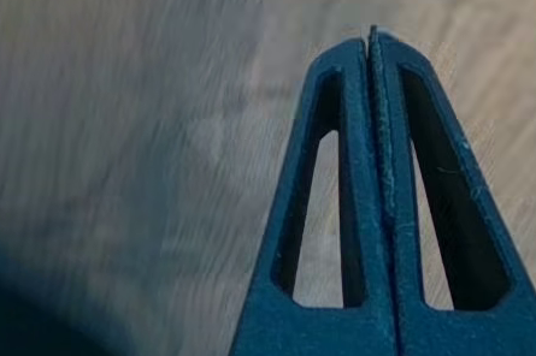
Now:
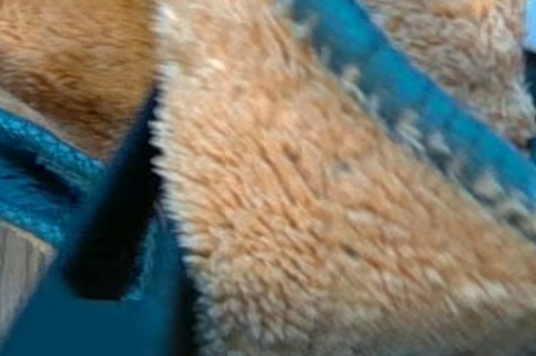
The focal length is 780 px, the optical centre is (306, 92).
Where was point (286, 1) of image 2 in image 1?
out of view
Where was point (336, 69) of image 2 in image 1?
out of view
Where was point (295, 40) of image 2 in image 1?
out of view
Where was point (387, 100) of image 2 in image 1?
out of view
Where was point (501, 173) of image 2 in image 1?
out of view
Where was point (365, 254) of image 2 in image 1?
out of view
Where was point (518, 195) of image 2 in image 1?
out of view
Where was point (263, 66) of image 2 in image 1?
out of view
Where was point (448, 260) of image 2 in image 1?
out of view
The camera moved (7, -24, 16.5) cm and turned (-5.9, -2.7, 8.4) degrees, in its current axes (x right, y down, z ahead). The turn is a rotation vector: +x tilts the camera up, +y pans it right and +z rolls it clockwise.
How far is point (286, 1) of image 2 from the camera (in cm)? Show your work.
In image 1: out of view, so can't triangulate
Estimated depth ≈ 7.1 cm
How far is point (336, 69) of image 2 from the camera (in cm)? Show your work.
In image 1: out of view, so can't triangulate
Estimated depth ≈ 7.0 cm
